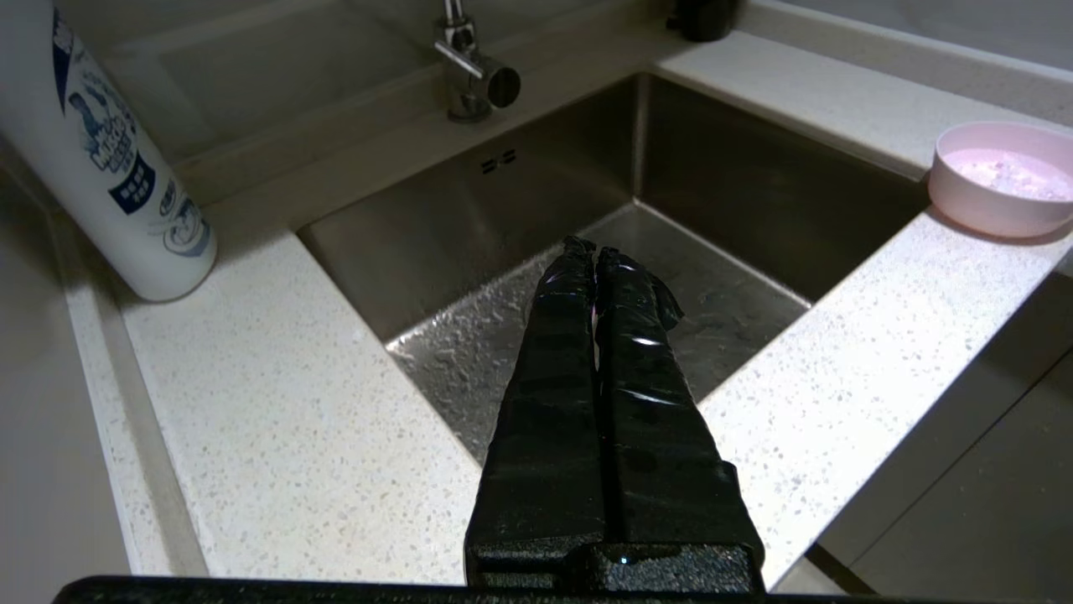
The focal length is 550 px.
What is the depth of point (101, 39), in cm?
44.8
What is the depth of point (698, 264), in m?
0.742
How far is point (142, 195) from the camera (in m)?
0.402
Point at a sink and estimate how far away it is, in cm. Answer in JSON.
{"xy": [470, 202], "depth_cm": 64.1}
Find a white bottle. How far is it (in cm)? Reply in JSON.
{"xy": [101, 159], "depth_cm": 37.5}
